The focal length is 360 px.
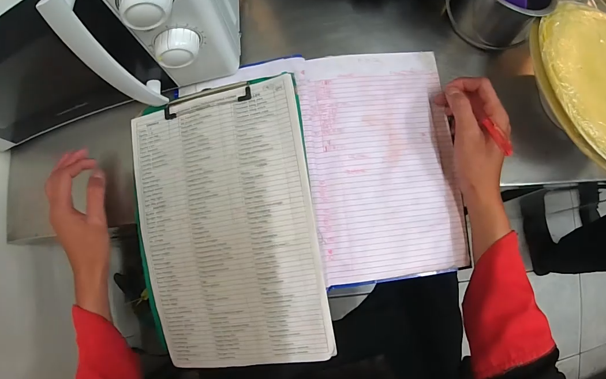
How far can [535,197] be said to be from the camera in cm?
116.7

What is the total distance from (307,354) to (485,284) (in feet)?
0.701

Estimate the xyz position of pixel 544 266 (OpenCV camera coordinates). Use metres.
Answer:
(0.900, 0.259, 1.079)

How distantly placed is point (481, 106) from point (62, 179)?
476mm

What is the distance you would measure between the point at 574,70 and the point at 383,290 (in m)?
0.457

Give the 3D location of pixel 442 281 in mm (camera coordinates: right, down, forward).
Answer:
(241, 154, 564)

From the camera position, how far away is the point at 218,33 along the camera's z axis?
35.0 cm

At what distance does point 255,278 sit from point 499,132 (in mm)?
307

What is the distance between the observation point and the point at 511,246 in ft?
1.085

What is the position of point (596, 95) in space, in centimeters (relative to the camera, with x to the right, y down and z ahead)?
(32.4, -12.0, 28.8)

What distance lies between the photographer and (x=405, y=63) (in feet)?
1.352

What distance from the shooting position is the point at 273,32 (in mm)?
460

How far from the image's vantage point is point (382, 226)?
39.3 centimetres

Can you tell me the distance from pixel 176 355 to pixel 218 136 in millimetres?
279

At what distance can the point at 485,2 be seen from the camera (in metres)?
0.372

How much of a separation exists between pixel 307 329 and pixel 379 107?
0.268 meters

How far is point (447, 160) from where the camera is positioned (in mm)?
400

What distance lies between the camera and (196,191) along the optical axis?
1.335ft
